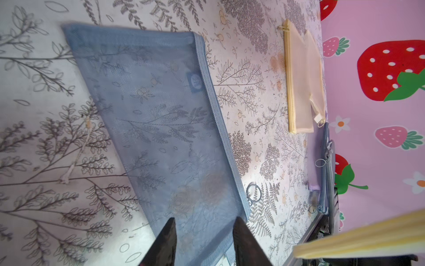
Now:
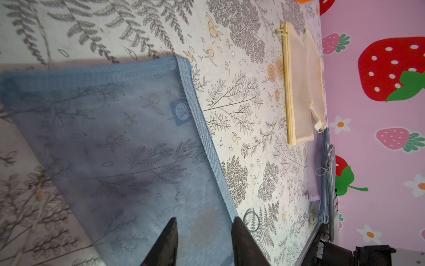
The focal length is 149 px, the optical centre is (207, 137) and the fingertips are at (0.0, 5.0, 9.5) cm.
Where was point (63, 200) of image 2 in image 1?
[104, 132]
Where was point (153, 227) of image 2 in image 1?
[170, 174]
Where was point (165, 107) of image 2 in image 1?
[182, 75]
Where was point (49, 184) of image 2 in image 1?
[95, 117]
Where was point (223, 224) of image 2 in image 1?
[228, 189]
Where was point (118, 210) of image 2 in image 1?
[144, 152]
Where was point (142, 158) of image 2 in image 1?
[163, 113]
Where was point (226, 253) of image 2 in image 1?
[230, 216]
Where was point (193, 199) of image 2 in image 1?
[203, 159]
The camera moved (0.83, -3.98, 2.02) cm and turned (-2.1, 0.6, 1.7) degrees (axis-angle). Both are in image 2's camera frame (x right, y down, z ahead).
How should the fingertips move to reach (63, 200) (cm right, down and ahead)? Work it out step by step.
Same point in image 1: (104, 132)
Lens distortion: small
With the camera's turn undone = (104, 132) rotated by (2.1, -0.6, -1.7) degrees = (101, 130)
Parallax in y = 130 − 200 = -70 px
Pixels from centre = 130 − 137 = -7 px
Depth = (focal length × move down − pixels from centre × move ahead) / parallax = (149 × (-3.98) − (-7) × 2.02) / (-70) = (-593.02 − (-14.14)) / (-70) = -578.88 / (-70) = 8.3 cm
Right of the camera ≈ -8.0 cm
Down from the camera ≈ 3.2 cm
Offset = (right, down, depth) − fingertips = (-8.0, 3.2, 8.3) − (0.0, 5.0, 9.5) = (-8.0, -1.8, -1.2) cm
Between the fingers? no
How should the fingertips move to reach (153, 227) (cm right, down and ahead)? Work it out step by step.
Same point in image 1: (170, 174)
Lens distortion: small
With the camera's turn undone = (170, 174) rotated by (2.1, -0.6, -1.7) degrees = (170, 169)
Parallax in y = 169 − 227 = -58 px
Pixels from centre = 169 − 137 = 32 px
Depth = (focal length × move down − pixels from centre × move ahead) / parallax = (149 × (-3.98) − 32 × 2.02) / (-58) = (-593.02 − 64.64) / (-58) = -657.66 / (-58) = 11.3 cm
Right of the camera ≈ -4.1 cm
Down from the camera ≈ 6.3 cm
Offset = (right, down, depth) − fingertips = (-4.1, 6.3, 11.3) − (0.0, 5.0, 9.5) = (-4.1, 1.3, 1.8) cm
Between the fingers? no
